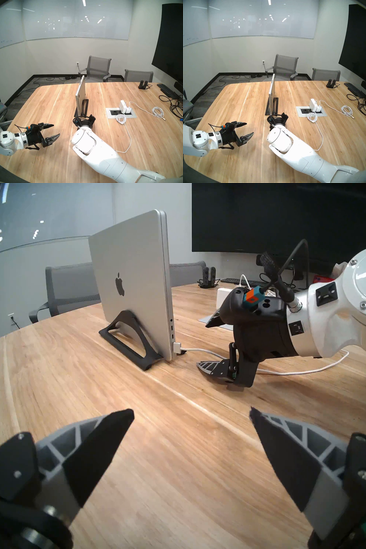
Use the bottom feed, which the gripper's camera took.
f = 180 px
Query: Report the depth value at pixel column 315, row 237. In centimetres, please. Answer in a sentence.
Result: Along the camera's viewing axis, pixel column 315, row 237 is 79.0 cm out.
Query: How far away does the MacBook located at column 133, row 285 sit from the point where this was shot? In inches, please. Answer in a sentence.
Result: From where the picture was taken, the MacBook located at column 133, row 285 is about 12.0 in away.
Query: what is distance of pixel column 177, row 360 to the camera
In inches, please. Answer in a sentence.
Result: From the lens, pixel column 177, row 360 is about 13.4 in away.
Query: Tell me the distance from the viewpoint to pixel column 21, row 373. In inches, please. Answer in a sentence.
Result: Pixel column 21, row 373 is at a depth of 12.4 in.
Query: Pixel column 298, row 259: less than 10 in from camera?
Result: No
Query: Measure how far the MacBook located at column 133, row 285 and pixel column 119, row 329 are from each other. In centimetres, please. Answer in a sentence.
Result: Going straight from the MacBook located at column 133, row 285 to pixel column 119, row 329 covers 17.1 cm.
